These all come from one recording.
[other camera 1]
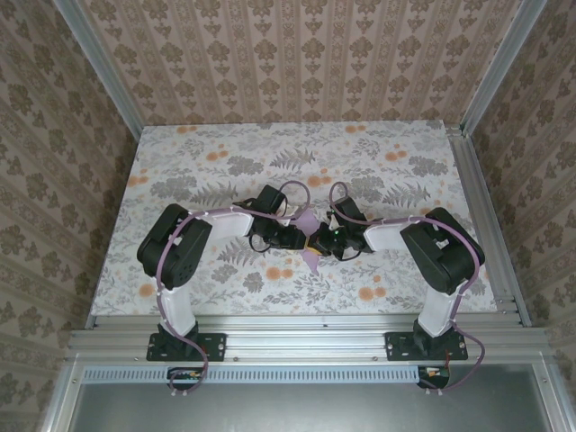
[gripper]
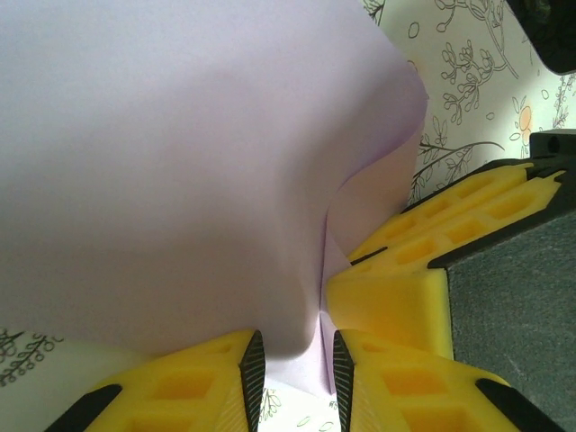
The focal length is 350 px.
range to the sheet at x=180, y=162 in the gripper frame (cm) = 7.6
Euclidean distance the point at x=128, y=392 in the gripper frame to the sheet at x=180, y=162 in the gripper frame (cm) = 4.5
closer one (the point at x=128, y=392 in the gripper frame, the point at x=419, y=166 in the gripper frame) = point at x=128, y=392 in the gripper frame
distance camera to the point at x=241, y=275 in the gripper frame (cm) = 8.9
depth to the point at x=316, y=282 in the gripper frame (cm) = 10.5
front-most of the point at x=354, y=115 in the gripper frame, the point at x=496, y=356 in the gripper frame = point at x=496, y=356 in the gripper frame
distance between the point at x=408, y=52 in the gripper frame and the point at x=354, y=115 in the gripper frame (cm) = 3.2
